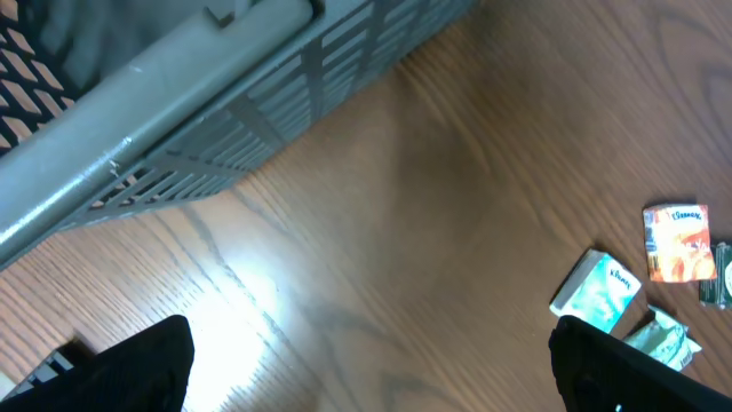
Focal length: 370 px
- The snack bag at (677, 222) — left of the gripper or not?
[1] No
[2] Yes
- 1
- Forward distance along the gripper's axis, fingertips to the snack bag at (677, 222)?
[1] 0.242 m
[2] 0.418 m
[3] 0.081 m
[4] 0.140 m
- 1
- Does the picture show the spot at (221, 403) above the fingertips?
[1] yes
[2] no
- 2
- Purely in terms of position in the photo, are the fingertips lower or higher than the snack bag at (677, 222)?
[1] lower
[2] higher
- 1
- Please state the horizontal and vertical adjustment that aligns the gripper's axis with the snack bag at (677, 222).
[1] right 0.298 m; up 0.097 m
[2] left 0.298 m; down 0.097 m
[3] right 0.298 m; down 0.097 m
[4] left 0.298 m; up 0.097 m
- 3
